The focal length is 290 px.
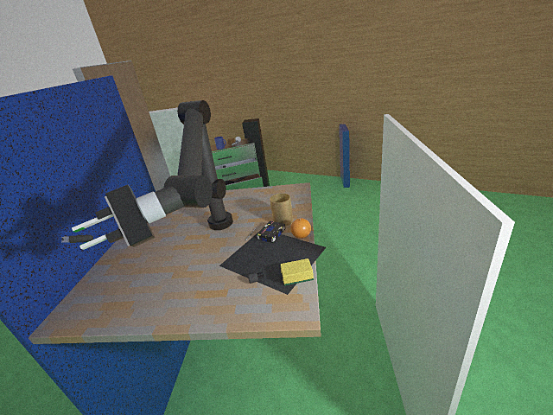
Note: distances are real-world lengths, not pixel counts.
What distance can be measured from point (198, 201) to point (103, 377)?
2.965ft

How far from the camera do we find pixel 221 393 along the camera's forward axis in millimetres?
1527

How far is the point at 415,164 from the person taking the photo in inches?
37.77

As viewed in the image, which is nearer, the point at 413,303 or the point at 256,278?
the point at 256,278

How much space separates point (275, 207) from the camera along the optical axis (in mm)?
1121

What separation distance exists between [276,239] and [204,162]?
1.263 ft

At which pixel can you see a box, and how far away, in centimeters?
(270, 232), 108.6 centimeters

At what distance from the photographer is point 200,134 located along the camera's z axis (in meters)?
0.891

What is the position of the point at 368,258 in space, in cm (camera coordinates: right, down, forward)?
(71.2, 39.1, 227.8)

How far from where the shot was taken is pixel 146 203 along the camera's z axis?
64.9 cm

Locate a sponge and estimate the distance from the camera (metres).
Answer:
(296, 271), 0.864 metres

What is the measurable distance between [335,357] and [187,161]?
1.391 metres

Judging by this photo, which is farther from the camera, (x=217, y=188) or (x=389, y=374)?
(x=389, y=374)

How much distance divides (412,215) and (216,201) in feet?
2.369

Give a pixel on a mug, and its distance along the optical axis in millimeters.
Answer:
[282, 208], 1116 millimeters

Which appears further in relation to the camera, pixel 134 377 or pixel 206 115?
pixel 134 377

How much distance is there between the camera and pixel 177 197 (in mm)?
672

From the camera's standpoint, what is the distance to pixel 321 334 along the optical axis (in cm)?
175.3

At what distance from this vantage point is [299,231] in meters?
1.031

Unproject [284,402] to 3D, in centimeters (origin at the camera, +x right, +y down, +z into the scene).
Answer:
(4.0, 96.0, 145.0)
